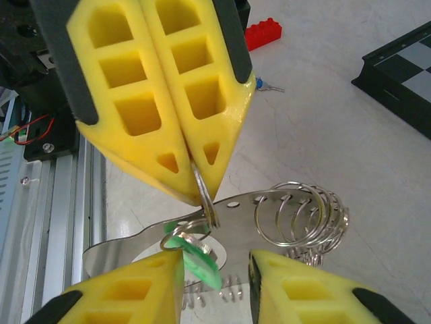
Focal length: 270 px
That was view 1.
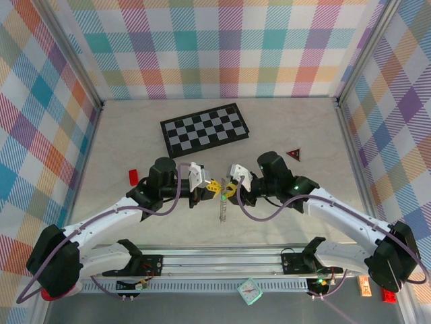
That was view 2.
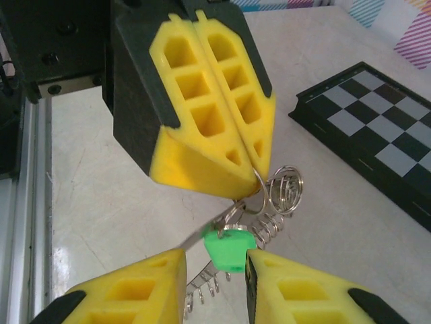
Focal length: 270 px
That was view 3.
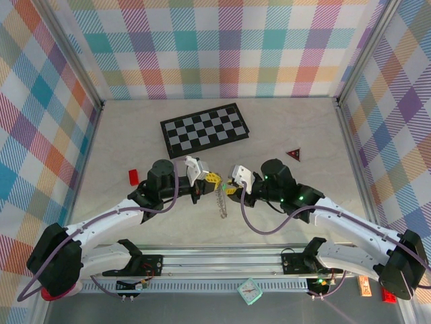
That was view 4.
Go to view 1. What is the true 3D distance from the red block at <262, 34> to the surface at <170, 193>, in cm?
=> 41.6
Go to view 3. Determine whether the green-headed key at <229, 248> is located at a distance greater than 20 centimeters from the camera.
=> no
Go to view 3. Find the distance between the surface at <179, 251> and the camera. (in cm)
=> 8.6
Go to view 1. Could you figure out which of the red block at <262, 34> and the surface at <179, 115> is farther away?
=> red block at <262, 34>
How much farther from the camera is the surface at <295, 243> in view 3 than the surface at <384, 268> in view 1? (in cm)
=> 5.9
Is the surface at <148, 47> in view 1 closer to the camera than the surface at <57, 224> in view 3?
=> yes
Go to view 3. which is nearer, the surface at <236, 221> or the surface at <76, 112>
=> surface at <236, 221>
